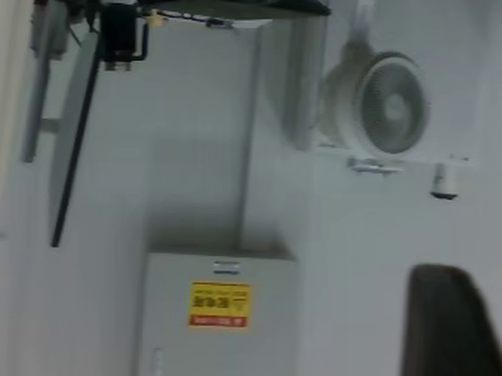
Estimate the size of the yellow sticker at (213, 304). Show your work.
Physical span ≈ 16.1 cm
Endpoints: (188, 304), (249, 304)
Apparent span = 249 - 188 = 61 px
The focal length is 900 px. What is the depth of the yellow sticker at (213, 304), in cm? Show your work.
Depth = focal length · physical span / apparent span = 900 · 16.1 / 61 = 237.5 cm
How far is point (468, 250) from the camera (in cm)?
254.4
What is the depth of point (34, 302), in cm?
223.7
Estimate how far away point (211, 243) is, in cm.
235.9
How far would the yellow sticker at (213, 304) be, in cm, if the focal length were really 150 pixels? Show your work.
Depth = focal length · physical span / apparent span = 150 · 16.1 / 61 = 39.6 cm
